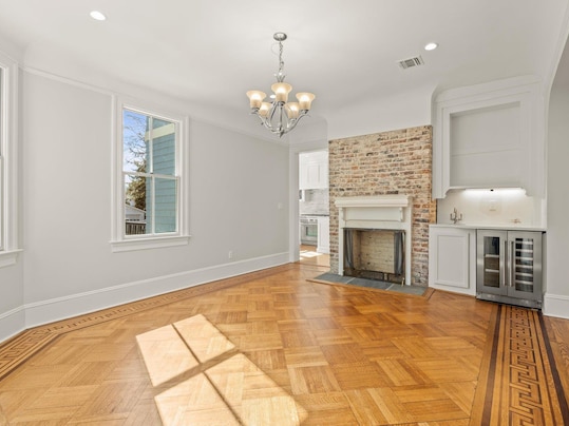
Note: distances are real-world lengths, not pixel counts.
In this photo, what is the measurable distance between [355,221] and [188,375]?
352 centimetres

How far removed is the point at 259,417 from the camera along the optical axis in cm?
173

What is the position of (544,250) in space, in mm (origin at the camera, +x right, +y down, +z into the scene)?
(2978, 430, 3325)

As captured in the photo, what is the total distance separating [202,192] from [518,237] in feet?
14.1

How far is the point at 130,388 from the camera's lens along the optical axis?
2036 mm

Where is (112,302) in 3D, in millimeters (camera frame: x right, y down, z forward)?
(-2071, 1078, 3727)

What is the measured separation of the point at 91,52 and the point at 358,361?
392cm

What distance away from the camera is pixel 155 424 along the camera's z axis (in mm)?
1688

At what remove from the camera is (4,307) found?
2851mm

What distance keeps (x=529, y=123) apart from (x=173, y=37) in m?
4.36

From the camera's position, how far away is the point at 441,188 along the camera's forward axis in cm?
435

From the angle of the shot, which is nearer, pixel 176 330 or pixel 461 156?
pixel 176 330

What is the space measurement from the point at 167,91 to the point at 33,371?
11.2ft

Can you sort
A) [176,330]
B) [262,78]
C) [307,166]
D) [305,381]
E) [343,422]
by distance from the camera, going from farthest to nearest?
1. [307,166]
2. [262,78]
3. [176,330]
4. [305,381]
5. [343,422]

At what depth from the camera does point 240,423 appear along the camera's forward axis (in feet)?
5.55

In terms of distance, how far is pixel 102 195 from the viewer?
3.65 metres

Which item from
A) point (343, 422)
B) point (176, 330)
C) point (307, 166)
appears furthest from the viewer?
point (307, 166)

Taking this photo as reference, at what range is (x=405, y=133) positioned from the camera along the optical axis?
448 cm

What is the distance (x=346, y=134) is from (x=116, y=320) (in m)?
4.20

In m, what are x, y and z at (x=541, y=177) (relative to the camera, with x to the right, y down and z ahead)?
(3.27, -0.45, 3.69)

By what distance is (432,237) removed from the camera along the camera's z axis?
4.27 metres

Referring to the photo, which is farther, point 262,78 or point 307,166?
point 307,166
